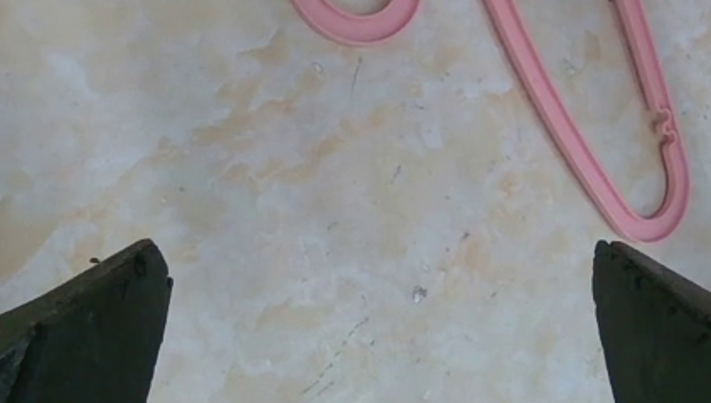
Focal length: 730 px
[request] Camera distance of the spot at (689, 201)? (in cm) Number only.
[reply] 47.8
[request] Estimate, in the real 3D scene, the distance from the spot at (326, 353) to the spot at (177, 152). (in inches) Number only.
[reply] 4.8
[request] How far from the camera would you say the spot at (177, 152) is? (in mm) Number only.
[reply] 338
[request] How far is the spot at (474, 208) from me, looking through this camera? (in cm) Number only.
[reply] 40.5
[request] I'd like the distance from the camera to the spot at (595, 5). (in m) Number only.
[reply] 0.454
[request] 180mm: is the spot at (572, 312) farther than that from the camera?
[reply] yes
